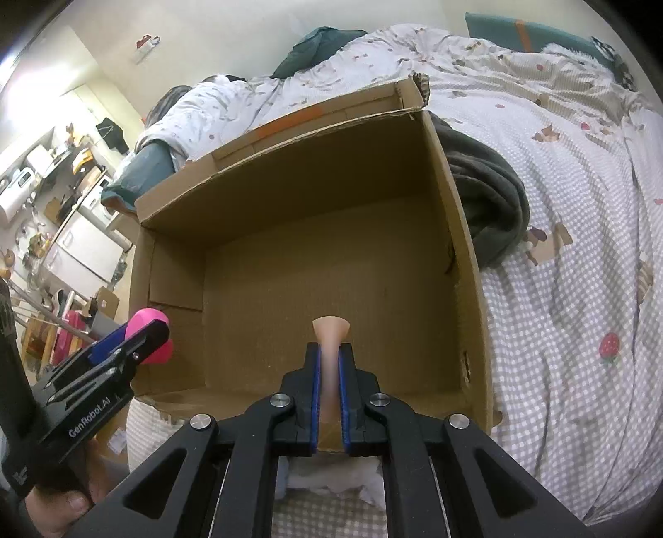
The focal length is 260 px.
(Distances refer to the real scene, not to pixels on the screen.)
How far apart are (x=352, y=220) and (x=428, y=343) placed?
131 mm

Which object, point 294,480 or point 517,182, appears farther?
point 517,182

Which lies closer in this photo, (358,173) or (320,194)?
(358,173)

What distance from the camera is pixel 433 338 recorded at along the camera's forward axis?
188 millimetres

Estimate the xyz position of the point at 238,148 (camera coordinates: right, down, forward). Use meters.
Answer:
(-0.134, -0.206, 0.321)

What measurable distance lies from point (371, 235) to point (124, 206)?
0.57 m

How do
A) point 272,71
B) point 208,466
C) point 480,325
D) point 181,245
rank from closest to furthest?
point 208,466 → point 480,325 → point 181,245 → point 272,71

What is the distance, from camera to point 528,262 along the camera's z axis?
18.6 cm

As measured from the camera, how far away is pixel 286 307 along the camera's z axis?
245mm

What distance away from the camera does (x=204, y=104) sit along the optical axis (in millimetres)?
732

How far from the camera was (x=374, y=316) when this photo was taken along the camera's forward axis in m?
0.21

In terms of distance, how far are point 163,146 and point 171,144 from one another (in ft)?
0.08

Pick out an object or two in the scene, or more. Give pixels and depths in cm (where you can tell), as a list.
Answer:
- dark grey blanket [489, 199]: 17.9 cm
- pink toy [160, 353]

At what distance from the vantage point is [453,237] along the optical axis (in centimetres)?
12.4

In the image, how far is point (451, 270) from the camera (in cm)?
17.7

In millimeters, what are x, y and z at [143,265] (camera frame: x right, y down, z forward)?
(-193, -22, 214)

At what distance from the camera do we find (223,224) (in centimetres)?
24.5

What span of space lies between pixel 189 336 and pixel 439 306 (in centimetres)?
26.5
